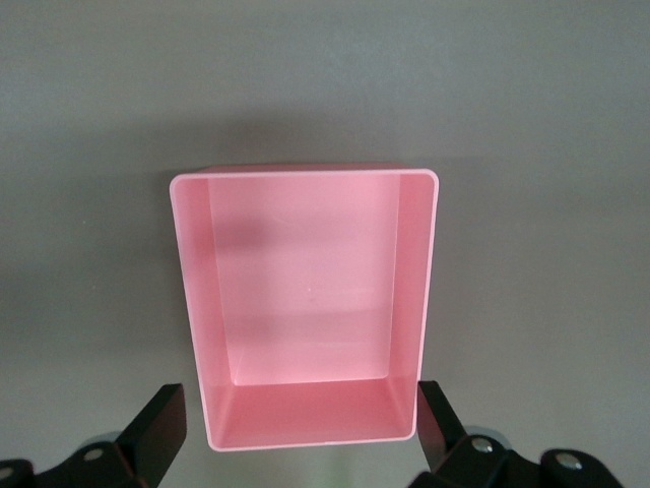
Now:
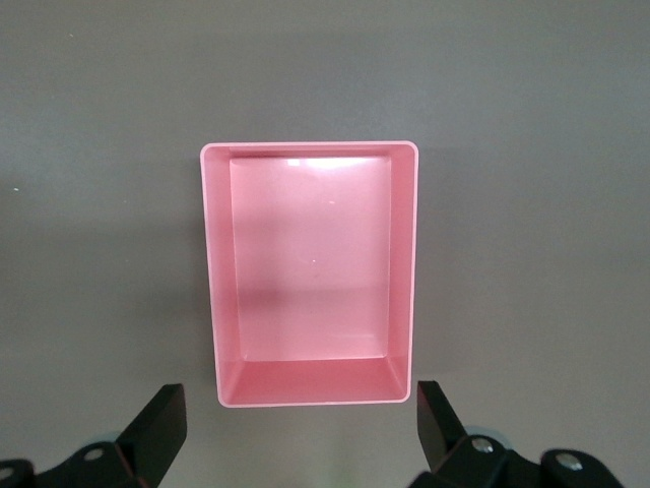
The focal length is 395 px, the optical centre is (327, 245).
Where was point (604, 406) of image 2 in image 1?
[603, 415]
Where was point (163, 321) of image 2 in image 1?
[142, 349]
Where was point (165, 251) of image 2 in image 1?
[138, 277]
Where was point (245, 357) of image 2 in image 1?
[233, 381]
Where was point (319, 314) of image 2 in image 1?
[315, 338]
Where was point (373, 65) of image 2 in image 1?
[382, 57]
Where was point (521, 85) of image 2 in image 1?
[560, 84]
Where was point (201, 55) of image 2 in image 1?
[164, 43]
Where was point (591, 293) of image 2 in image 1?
[607, 311]
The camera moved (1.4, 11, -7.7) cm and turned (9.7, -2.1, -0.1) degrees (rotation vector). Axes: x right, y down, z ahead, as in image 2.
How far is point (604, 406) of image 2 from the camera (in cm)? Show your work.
In image 1: (603, 415)
Lens distortion: small
With the camera's turn undone = (603, 415) rotated by (-9.7, 2.1, 0.1) degrees = (653, 509)
Parallax in y = 509 - 406 = 103 px
Pixels from centre = 509 - 245 = 264 px
Depth = (focal length × move down - pixels from centre × move ahead) / parallax = (395 × 11 - 264 × (-7.7)) / 103 = (4345 - (-2032.8)) / 103 = 6377.8 / 103 = 61.9 cm
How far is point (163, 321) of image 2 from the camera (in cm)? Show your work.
In image 1: (142, 349)
Lens distortion: small
With the camera's turn undone = (142, 349) rotated by (-9.7, 2.1, 0.1) degrees = (148, 422)
Parallax in y = 422 - 321 = 101 px
Pixels from centre = 422 - 245 = 177 px
Depth = (focal length × move down - pixels from centre × move ahead) / parallax = (395 × 11 - 177 × (-7.7)) / 101 = (4345 - (-1362.9)) / 101 = 5707.9 / 101 = 56.5 cm
